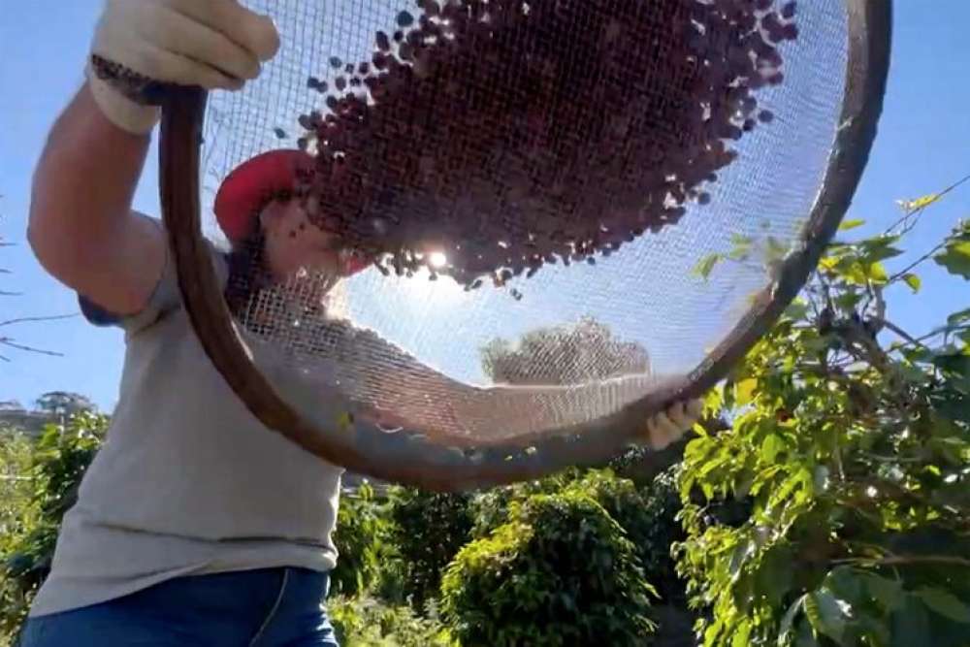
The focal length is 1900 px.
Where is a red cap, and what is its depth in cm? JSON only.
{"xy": [260, 191], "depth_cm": 248.8}
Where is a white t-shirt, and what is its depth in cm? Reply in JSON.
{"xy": [185, 477], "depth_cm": 299.5}
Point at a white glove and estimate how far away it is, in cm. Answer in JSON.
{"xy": [672, 423], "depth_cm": 278.2}
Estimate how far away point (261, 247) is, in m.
2.548
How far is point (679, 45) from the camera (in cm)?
254.7
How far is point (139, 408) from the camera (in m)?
3.023
